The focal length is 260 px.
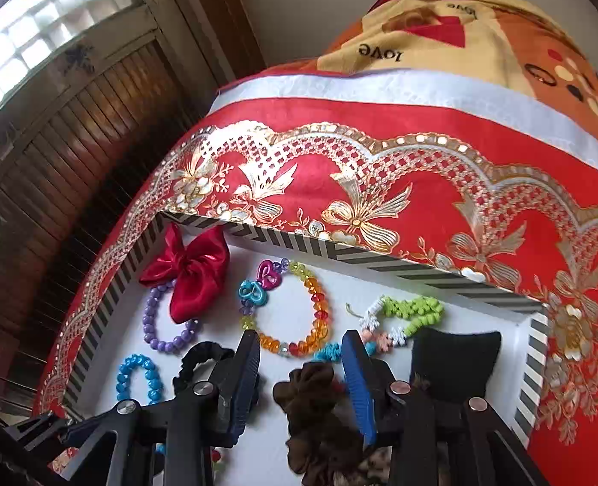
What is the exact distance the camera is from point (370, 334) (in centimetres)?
15.1

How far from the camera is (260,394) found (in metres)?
0.15

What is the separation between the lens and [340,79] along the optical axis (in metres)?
0.26

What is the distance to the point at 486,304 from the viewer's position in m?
0.14

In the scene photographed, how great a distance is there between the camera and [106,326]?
0.19 metres

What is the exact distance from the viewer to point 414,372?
0.12 m

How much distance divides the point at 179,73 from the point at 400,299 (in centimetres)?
58.9

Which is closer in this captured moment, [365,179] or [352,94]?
[365,179]

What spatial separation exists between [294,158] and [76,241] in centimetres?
41.3

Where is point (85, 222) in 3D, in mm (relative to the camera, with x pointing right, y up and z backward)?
(-384, 49, -364)

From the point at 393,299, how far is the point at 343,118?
18.3 cm

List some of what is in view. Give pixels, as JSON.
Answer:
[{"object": "white satin band", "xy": [423, 91]}, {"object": "dark brown louvred wooden shutter", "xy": [63, 147]}, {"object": "bright frosted-glass window", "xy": [24, 31]}]

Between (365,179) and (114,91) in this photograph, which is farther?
(114,91)

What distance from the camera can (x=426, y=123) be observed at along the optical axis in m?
0.21

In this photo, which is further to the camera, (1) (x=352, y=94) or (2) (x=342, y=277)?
(1) (x=352, y=94)

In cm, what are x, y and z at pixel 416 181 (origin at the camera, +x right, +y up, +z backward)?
(9.6, 5.3, -20.0)

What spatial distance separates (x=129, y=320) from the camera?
209 mm

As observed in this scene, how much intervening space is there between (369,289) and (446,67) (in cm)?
25.0
